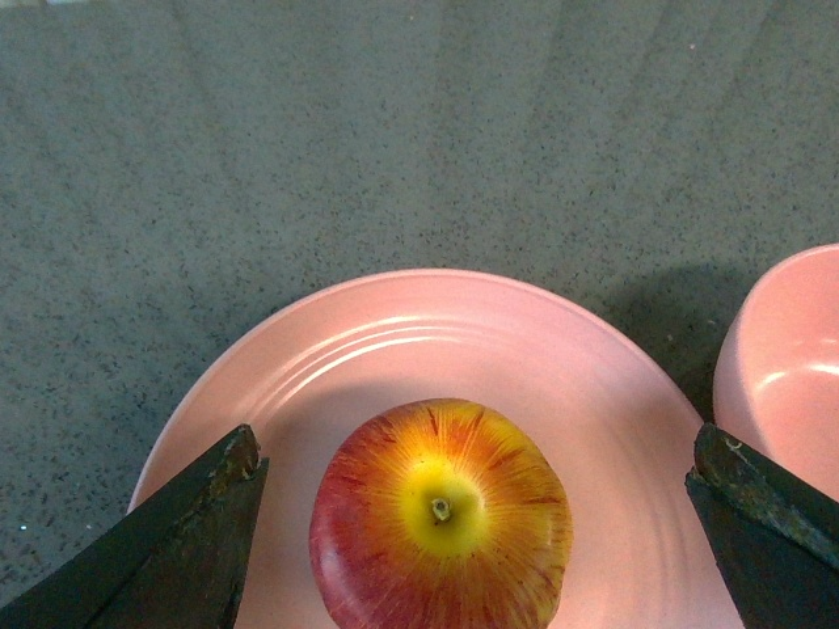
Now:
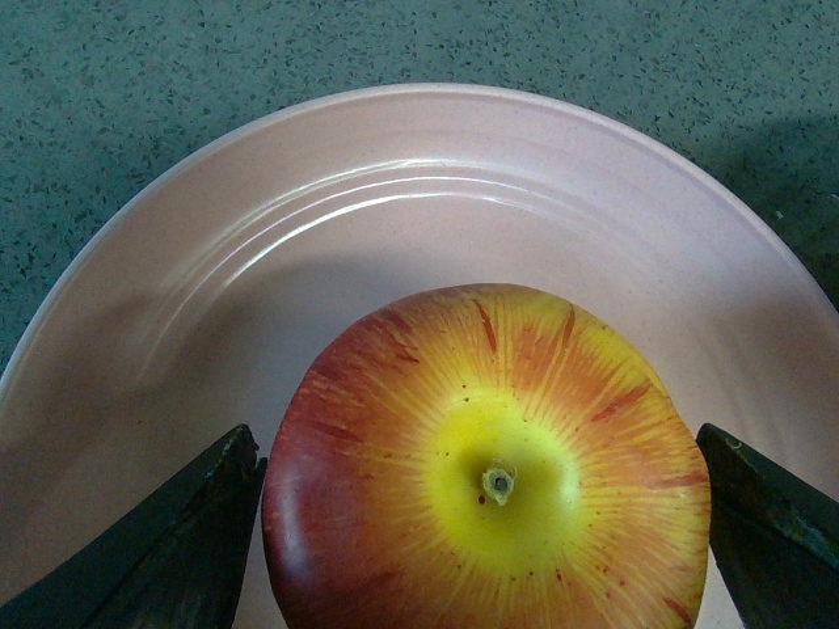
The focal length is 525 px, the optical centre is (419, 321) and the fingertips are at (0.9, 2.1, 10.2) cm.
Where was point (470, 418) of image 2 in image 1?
[425, 472]
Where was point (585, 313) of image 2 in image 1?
[492, 412]
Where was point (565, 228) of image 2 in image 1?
[509, 357]
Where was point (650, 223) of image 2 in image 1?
[567, 351]
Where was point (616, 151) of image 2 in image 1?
[537, 305]
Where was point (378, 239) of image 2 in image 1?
[380, 371]
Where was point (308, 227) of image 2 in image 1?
[332, 366]
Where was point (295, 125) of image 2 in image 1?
[324, 302]
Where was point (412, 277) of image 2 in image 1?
[400, 395]
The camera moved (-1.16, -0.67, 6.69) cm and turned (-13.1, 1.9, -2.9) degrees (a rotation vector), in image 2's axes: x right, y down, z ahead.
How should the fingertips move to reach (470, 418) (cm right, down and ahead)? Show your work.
Same point in image 1: (425, 472)
Lens distortion: small
With the camera's turn undone = (425, 472) rotated by (13.1, -1.9, 2.9) degrees = (403, 348)
Shift in y = 348 − 418 = -70 px
Pixels from centre = 348 − 321 = 27 px
Depth = (focal length × move down − pixels from centre × move ahead) / shift = (525 × (-0.67) − 27 × 6.69) / (-70) = (-351.75 − 180.63) / (-70) = -532.38 / (-70) = 7.6 cm
Right of the camera = (x − centre x) × depth / focal length = (470 − 419) × 7.6 / 525 = 0.7 cm
Down from the camera = (y − centre y) × depth / focal length = (418 − 321) × 7.6 / 525 = 1.4 cm
From the fingertips = (right, down, depth) − fingertips = (0.7, 1.4, 7.6) − (0.9, 2.1, 10.2) = (-0.2, -0.7, -2.6) cm
Is that point where the fingertips would close? no
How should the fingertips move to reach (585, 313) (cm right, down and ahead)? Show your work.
Same point in image 1: (492, 412)
Lens distortion: small
With the camera's turn undone = (492, 412) rotated by (13.1, -1.9, 2.9) degrees = (472, 294)
Shift in x = 472 − 585 = -113 px
Pixels from centre = 472 − 419 = 53 px
Depth = (focal length × move right − pixels from centre × move ahead) / shift = (525 × (-1.16) − 53 × 6.69) / (-113) = (-609 − 354.57) / (-113) = -963.57 / (-113) = 8.5 cm
Right of the camera = (x − centre x) × depth / focal length = (585 − 419) × 8.5 / 525 = 2.7 cm
Down from the camera = (y − centre y) × depth / focal length = (313 − 321) × 8.5 / 525 = -0.1 cm
From the fingertips = (right, down, depth) − fingertips = (2.7, -0.1, 8.5) − (0.9, 2.1, 10.2) = (1.8, -2.2, -1.7) cm
Is that point where the fingertips would close? no
